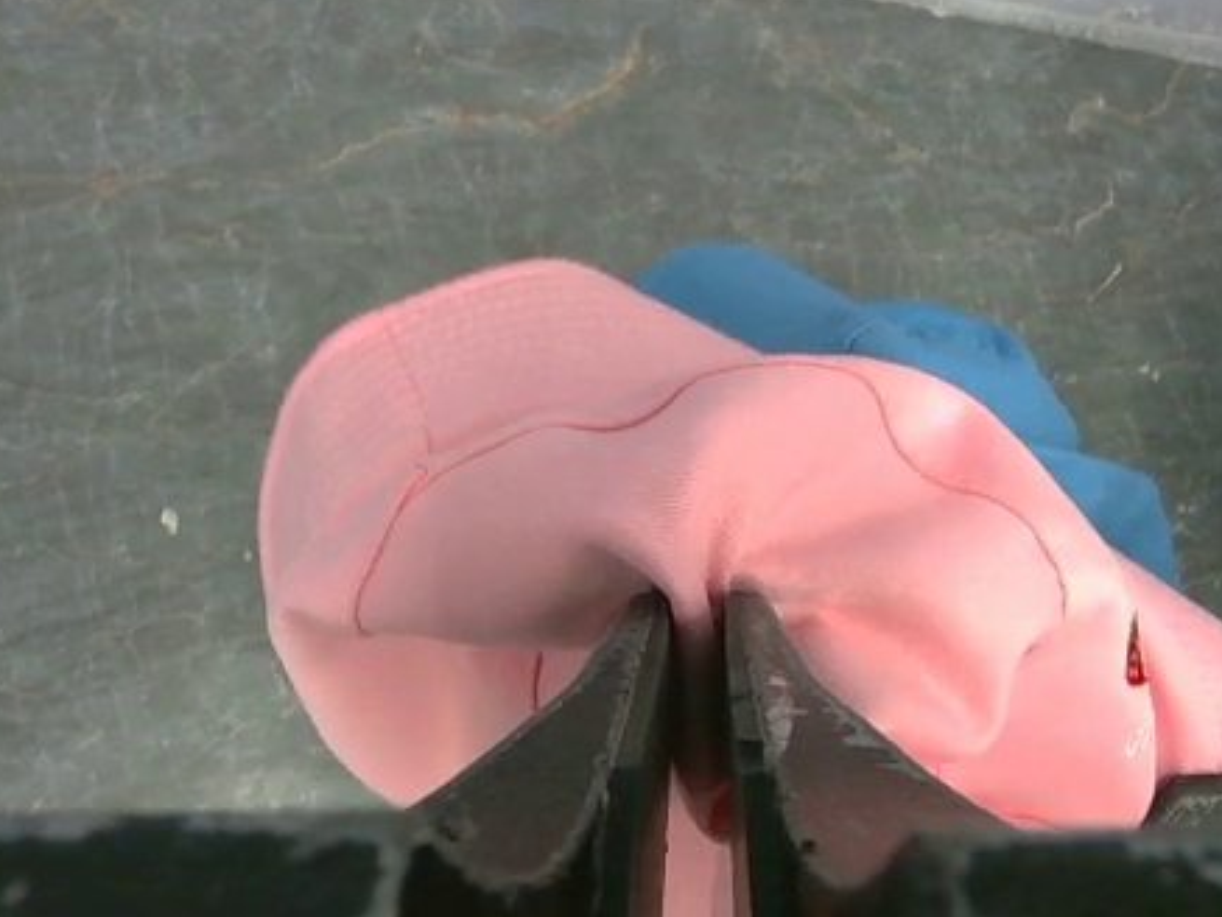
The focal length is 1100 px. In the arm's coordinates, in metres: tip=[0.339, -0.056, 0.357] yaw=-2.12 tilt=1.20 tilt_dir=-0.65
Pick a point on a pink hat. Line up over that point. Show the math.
Pink hat: pixel (518, 451)
Spot straight below the gripper: (695, 610)
Error right in the picture ≈ -0.025 m
Error up in the picture ≈ 0.019 m
Picture right, in the arm's axes = (cos(yaw), sin(yaw)) = (cos(-2.12), sin(-2.12)) = (-0.522, -0.853)
Picture up, in the arm's axes = (-sin(yaw), cos(yaw)) = (0.853, -0.522)
Move = error right * picture right + error up * picture up = -0.025 * (-0.522, -0.853) + 0.019 * (0.853, -0.522) = (0.029, 0.011) m
Goal = tip + move = (0.339, -0.056) + (0.029, 0.011) = (0.368, -0.045) m
Distance to move = sqrt(0.029^2 + 0.011^2) = 0.031 m
Lined up already (within 0.02 m)? 0.031 >= 0.02, so no
